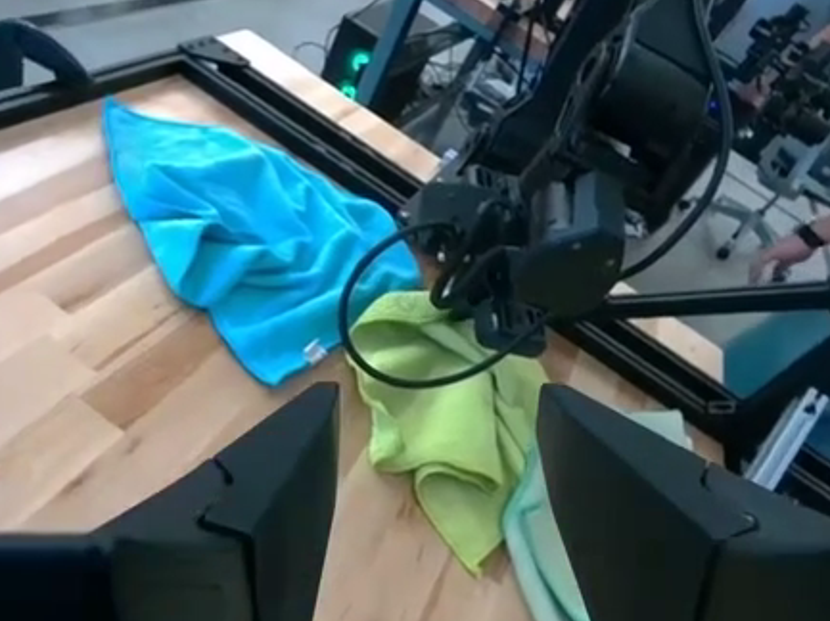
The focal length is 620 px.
Does the TCP fall short of the yellow-green towel at (438, 407) after 17 centimeters along its heading? Answer in JSON.
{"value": true}
